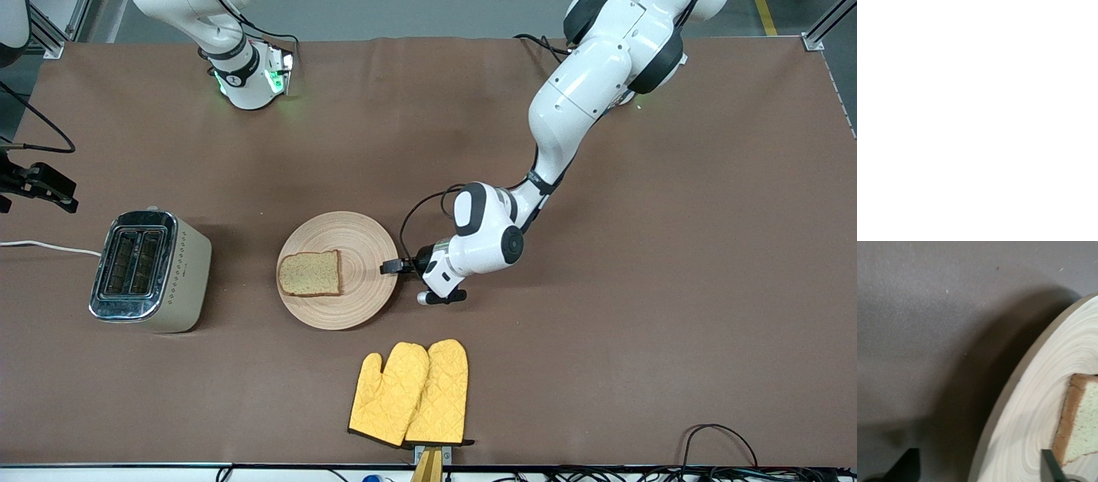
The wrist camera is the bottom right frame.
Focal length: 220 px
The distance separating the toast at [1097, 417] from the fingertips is 17.2 centimeters.
